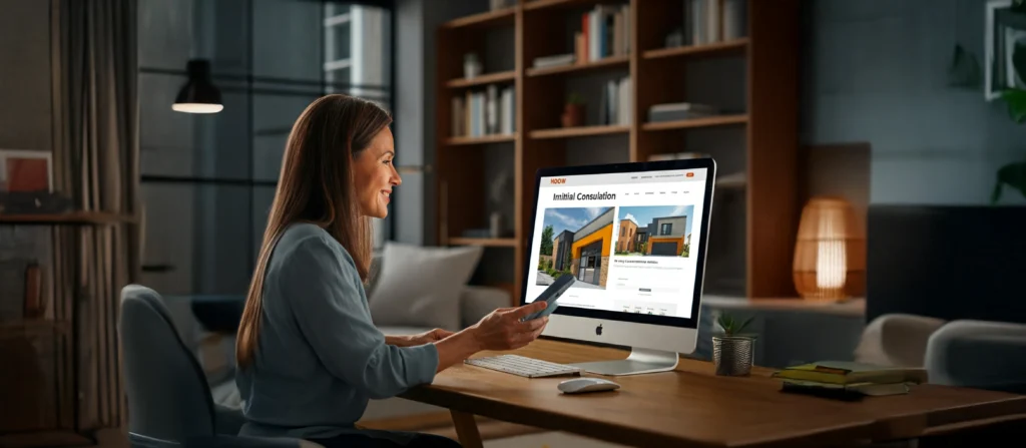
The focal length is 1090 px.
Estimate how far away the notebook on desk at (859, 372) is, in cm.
192.1
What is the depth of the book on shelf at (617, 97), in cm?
514.5
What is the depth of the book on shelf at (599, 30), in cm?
517.6
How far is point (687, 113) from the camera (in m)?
4.70
